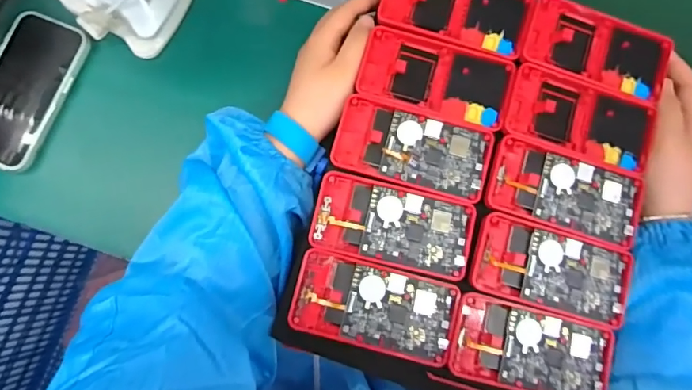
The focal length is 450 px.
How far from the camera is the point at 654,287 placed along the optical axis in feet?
1.150

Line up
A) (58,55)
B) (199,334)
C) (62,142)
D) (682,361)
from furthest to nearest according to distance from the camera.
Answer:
(58,55)
(62,142)
(682,361)
(199,334)

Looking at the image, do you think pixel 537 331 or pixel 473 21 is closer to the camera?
pixel 537 331

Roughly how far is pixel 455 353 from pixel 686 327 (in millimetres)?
175

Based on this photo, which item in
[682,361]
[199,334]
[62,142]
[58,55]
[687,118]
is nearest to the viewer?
[199,334]

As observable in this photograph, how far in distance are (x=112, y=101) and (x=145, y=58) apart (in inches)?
2.24

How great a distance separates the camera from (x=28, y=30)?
0.504 m

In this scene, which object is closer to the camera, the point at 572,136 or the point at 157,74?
the point at 572,136

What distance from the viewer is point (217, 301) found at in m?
0.345

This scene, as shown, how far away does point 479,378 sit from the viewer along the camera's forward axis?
34.0 cm

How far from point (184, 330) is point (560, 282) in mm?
276

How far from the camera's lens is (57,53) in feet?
1.732

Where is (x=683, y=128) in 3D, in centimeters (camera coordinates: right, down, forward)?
(27.6, -5.5, 37.1)

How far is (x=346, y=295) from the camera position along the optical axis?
0.351 metres

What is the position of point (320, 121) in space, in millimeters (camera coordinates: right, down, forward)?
(-21, -60, 374)

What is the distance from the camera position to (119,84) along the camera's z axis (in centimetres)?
46.2

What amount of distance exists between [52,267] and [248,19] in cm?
83.8

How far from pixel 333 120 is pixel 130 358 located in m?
0.222

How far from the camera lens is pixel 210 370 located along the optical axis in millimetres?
276

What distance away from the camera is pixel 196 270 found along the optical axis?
34.1 centimetres

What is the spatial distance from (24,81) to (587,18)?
1.909ft

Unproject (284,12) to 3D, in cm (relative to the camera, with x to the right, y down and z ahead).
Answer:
(-6.3, -18.7, 46.6)

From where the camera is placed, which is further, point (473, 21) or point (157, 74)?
point (157, 74)
